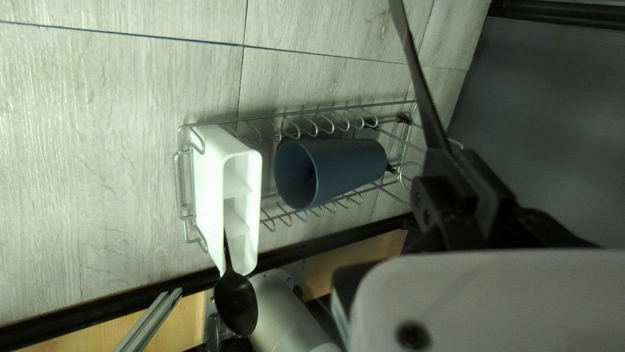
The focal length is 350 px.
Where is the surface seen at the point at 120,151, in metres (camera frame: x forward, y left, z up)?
(0.368, 0.196, 0.025)

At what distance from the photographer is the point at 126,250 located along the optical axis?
1.383ft

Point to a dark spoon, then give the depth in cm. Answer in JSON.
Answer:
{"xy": [235, 298], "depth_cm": 34.5}

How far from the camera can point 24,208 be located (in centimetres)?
34.1

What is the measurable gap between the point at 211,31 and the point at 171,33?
4.1 cm

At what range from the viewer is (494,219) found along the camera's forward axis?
0.124m

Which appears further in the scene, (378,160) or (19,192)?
(378,160)

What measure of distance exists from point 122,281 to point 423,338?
0.458 meters

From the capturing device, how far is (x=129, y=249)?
42.3cm

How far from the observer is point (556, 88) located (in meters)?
0.588

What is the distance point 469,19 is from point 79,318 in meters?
0.717

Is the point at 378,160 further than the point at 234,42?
Yes

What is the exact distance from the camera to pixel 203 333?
56.1cm

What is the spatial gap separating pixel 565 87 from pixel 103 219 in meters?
0.702

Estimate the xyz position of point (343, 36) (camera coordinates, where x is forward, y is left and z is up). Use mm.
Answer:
(465, -46, 183)

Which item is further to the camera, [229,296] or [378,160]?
[378,160]

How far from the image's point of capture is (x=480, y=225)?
12.6cm

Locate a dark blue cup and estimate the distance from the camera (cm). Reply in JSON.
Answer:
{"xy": [327, 171], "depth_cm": 42.4}

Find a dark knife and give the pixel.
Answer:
(415, 83)

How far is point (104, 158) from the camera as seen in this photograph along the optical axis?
361 mm
